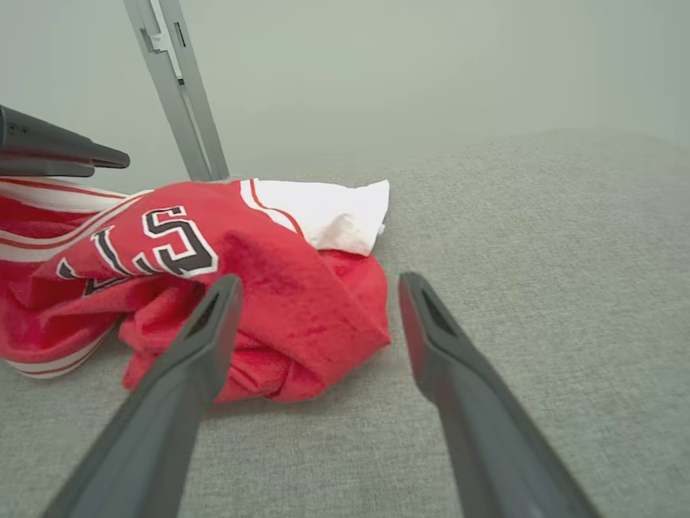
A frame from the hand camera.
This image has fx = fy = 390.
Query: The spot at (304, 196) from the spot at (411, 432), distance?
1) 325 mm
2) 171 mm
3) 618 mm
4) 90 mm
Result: 2)
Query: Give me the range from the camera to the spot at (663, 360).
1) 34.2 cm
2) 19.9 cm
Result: 2)
